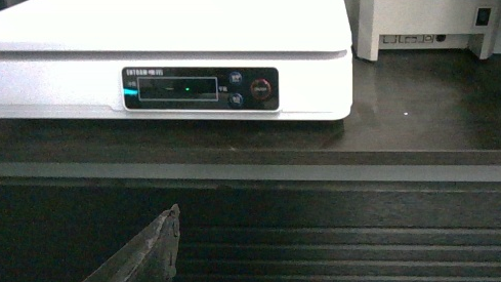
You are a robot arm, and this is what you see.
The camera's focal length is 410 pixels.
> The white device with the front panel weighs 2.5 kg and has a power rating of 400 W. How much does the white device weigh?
The white device weighs 2.5 kg.
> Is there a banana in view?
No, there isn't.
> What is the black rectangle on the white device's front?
It is a control panel with a display and buttons.
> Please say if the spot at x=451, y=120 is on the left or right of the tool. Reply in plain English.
The spot at x=451, y=120? right.
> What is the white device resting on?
It is resting on a dark, smooth countertop.
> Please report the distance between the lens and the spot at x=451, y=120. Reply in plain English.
The spot at x=451, y=120 sits about 15.7 in away.
